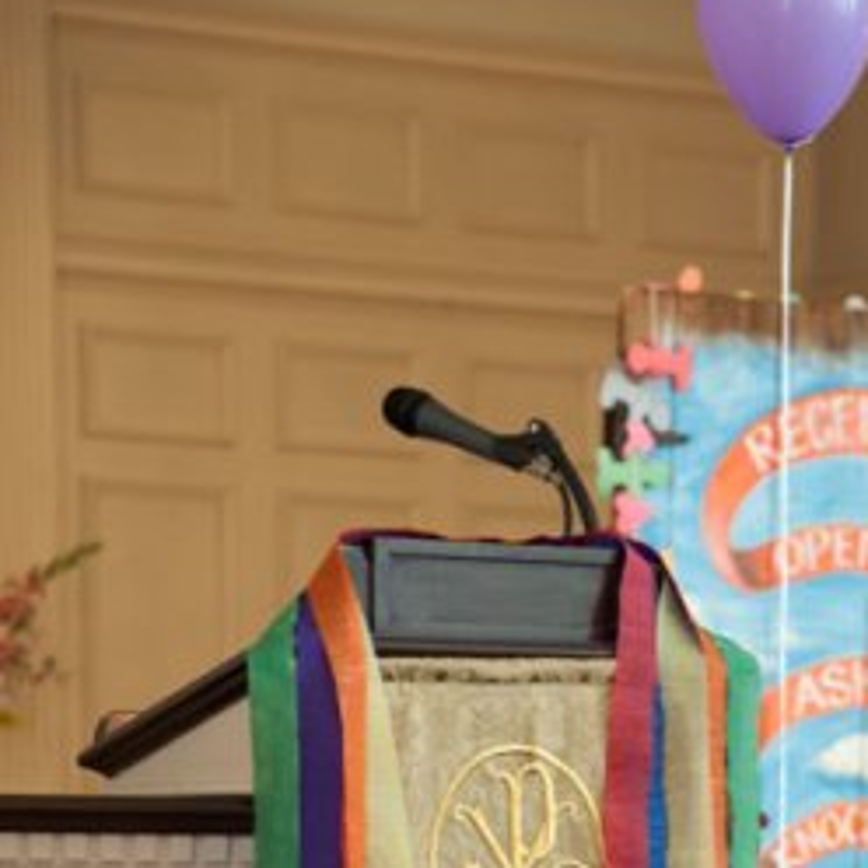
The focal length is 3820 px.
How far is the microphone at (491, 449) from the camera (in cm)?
347.3
